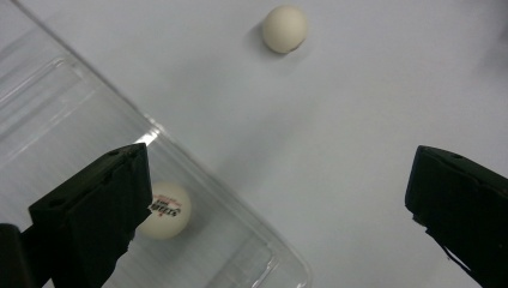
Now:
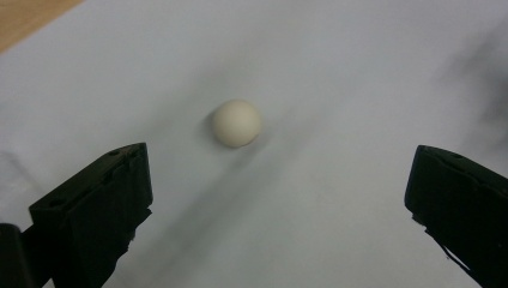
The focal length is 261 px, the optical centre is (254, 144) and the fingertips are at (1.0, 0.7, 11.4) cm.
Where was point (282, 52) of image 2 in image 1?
out of view
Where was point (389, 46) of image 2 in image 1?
out of view
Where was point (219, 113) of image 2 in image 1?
[269, 18]
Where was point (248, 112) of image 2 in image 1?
[297, 15]
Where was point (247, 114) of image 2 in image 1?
[297, 16]
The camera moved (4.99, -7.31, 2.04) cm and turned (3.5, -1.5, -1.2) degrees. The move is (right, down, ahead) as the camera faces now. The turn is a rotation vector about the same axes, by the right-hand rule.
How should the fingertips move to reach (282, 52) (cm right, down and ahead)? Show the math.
Match in image 1: out of view, so can't triangulate
Depth by eye ≈ 26.5 cm
Right of the camera = (x − centre x) × depth ÷ focal length = (282 − 254) × 26.5 ÷ 261 = 2.8 cm
Down from the camera = (y − centre y) × depth ÷ focal length = (52 − 144) × 26.5 ÷ 261 = -9.3 cm
Offset = (right, down, depth) − fingertips = (2.8, -9.3, 26.5) − (1.0, 0.7, 11.4) = (1.8, -10.0, 15.1) cm
Is that point where the fingertips would close? no
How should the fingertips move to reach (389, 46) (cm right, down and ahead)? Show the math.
Match in image 1: out of view, so can't triangulate
Depth by eye ≈ 28.1 cm
Right of the camera ≈ 14.8 cm
Down from the camera ≈ -10.7 cm
Offset = (right, down, depth) − fingertips = (14.8, -10.7, 28.1) − (1.0, 0.7, 11.4) = (13.8, -11.4, 16.7) cm
Is that point where the fingertips would close? no
